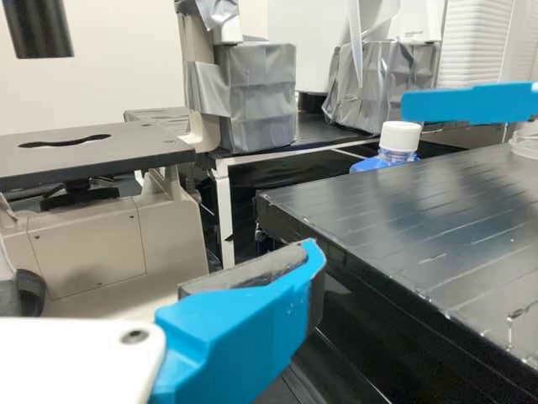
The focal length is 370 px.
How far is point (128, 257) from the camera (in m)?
0.364
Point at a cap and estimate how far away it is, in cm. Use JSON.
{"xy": [400, 136], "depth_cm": 37.6}
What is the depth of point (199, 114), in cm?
39.2
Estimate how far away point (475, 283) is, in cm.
16.8
